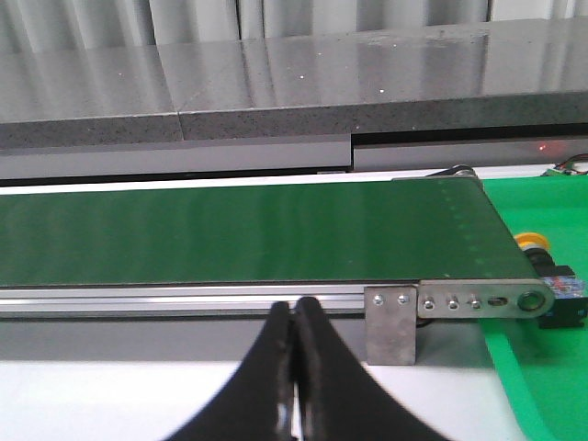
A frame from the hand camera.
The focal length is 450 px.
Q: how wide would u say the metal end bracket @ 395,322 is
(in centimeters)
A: 3.1
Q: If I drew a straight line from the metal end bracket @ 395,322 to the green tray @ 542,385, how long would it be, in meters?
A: 0.091
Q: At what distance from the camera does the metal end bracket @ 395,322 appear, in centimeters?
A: 28.4
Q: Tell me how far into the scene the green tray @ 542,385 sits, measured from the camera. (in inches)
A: 10.6
